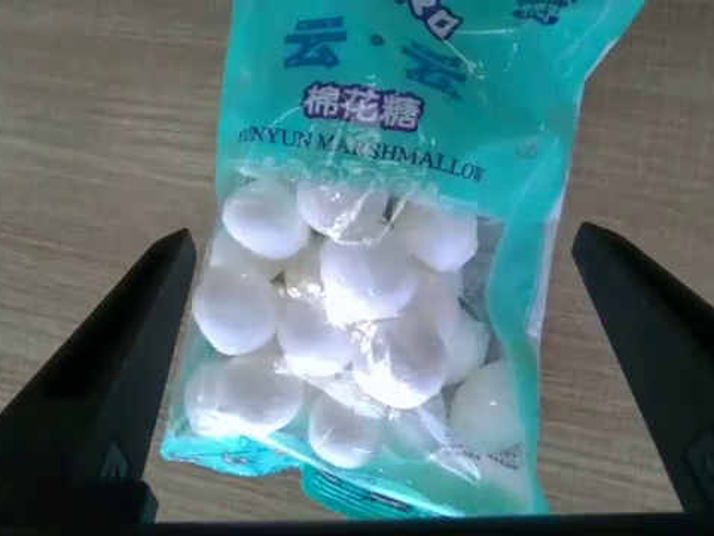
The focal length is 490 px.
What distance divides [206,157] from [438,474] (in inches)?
5.76

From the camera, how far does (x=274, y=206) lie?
13.9cm

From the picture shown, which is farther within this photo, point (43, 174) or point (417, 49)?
point (43, 174)

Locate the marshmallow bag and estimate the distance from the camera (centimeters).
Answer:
[369,298], 13.7 centimeters

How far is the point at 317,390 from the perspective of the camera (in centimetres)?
14.6

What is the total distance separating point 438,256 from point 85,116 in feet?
0.55

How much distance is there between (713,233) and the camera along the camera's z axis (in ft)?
0.56

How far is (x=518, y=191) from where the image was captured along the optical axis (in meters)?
0.13

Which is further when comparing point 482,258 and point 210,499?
point 210,499

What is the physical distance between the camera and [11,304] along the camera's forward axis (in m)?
0.20

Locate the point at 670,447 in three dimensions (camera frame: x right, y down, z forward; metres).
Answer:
(0.056, 0.032, 0.087)

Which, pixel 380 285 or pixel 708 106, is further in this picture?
pixel 708 106

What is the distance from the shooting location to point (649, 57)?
17.5 centimetres

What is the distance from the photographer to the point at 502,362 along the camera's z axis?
14.4cm

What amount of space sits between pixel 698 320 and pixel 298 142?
9.7 cm

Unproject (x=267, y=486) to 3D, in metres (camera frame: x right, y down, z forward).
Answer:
(-0.035, 0.084, 0.186)

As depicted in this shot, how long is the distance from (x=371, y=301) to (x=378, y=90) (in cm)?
5.6

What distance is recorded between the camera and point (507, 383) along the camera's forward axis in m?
0.14
